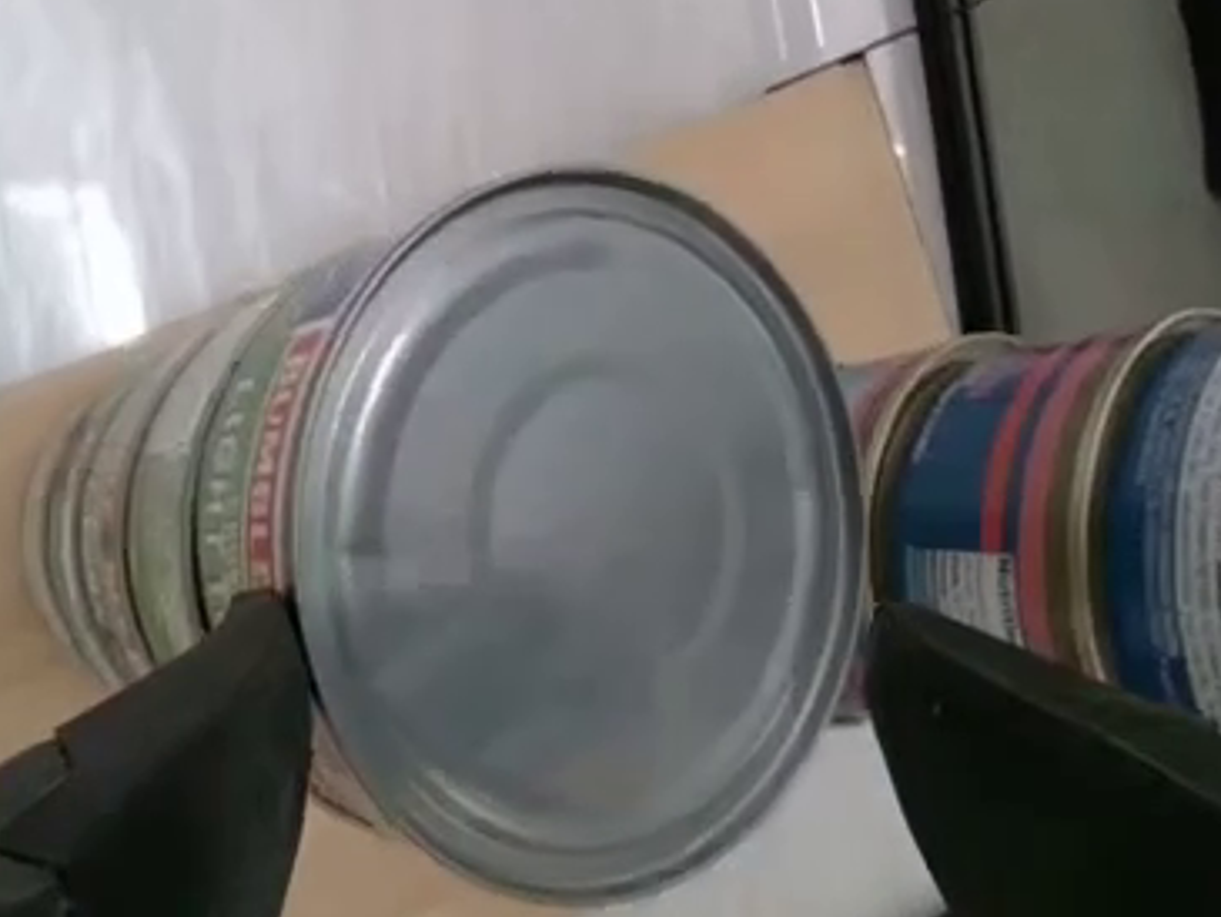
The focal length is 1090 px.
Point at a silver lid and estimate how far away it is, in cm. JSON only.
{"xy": [577, 557], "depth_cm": 12.2}
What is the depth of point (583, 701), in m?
0.121
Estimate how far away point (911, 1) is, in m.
0.488
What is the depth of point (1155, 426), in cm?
16.4
